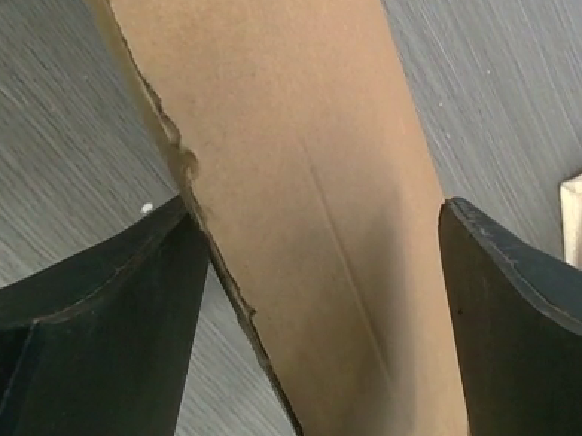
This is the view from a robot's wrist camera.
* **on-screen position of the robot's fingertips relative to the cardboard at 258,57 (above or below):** below
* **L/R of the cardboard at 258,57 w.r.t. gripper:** left
